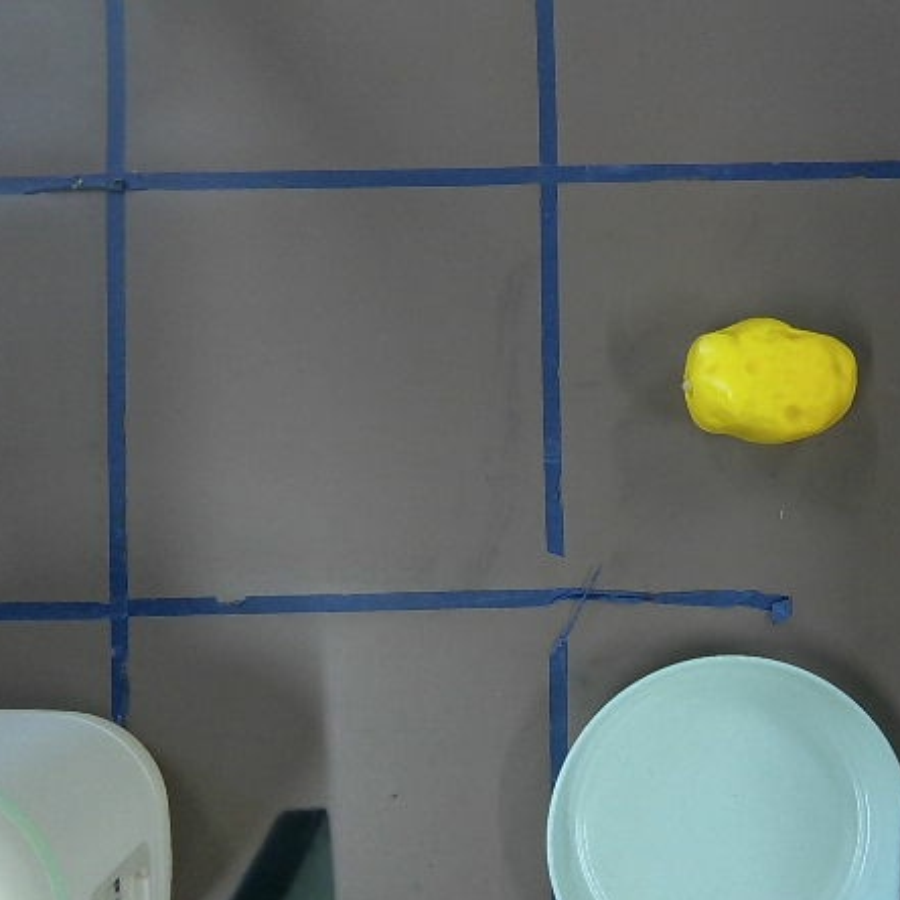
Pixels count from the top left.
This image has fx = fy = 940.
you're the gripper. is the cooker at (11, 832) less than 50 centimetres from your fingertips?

Yes.

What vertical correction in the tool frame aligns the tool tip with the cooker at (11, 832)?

9.7 centimetres down.

